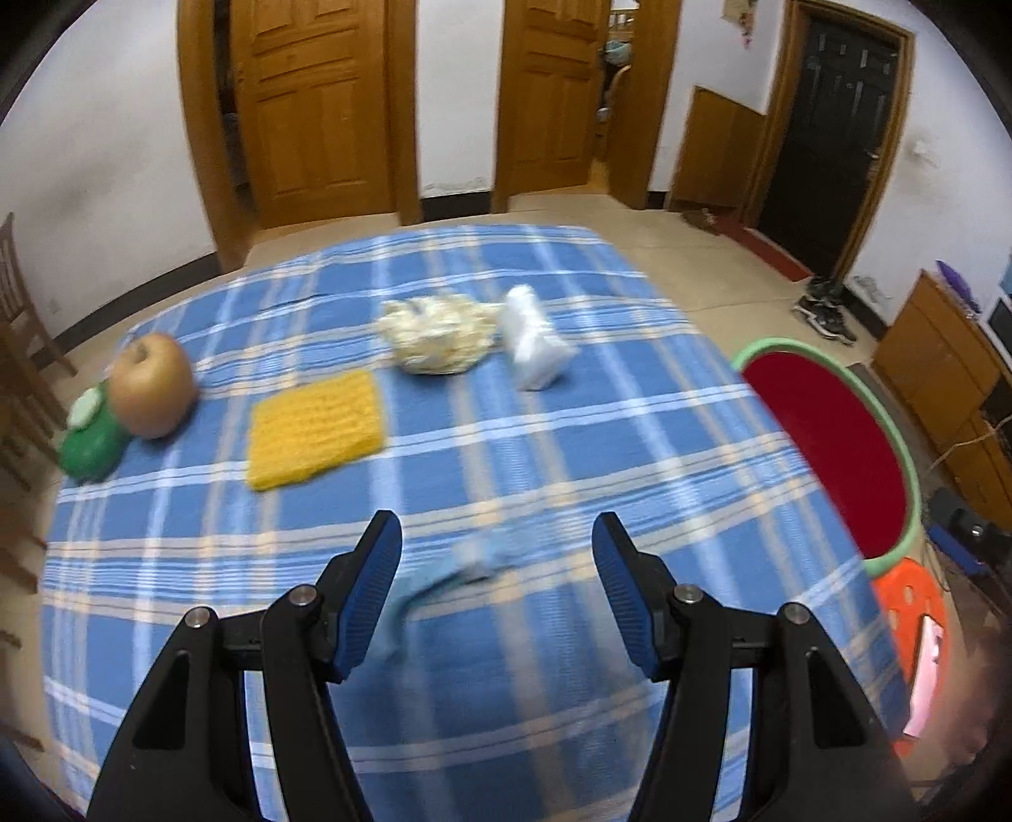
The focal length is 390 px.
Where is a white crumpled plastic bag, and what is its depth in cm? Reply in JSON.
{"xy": [535, 342], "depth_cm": 22.0}
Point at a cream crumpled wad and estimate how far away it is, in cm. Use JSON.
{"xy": [437, 336], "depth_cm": 20.4}
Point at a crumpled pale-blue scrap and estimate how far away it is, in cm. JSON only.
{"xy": [472, 566], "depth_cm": 15.0}
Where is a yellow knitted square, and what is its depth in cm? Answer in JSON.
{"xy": [317, 430], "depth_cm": 18.9}
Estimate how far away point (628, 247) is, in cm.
161.3
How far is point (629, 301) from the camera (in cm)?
29.8
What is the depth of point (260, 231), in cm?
166.7
